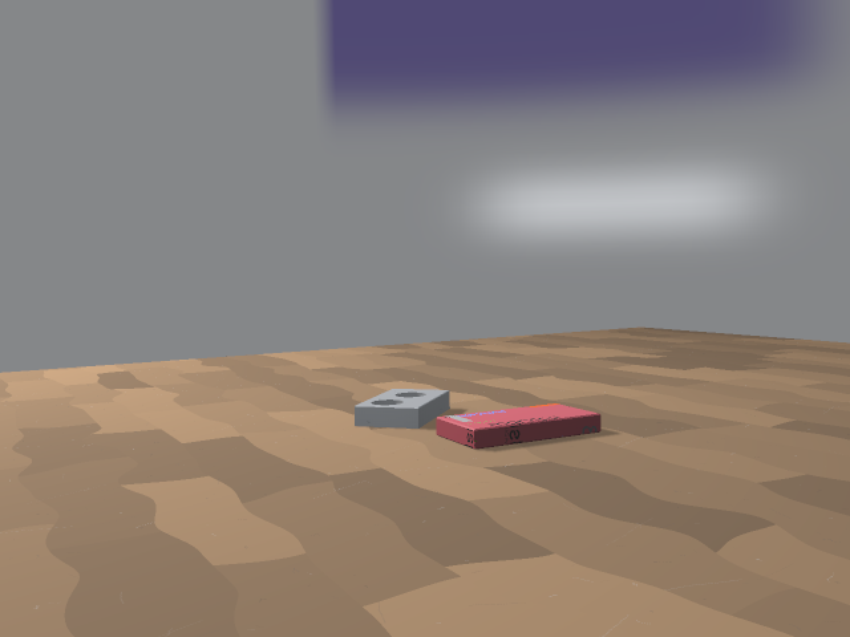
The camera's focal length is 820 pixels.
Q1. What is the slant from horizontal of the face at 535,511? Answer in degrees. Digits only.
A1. 0

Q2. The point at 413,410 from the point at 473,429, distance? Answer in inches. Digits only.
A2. 2.8

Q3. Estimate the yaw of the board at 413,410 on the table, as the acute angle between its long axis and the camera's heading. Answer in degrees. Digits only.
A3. 17

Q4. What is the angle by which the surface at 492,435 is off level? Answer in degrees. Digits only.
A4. 89

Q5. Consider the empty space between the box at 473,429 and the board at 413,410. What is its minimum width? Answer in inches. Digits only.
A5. 1.0

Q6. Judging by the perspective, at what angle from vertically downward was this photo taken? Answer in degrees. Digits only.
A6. 86

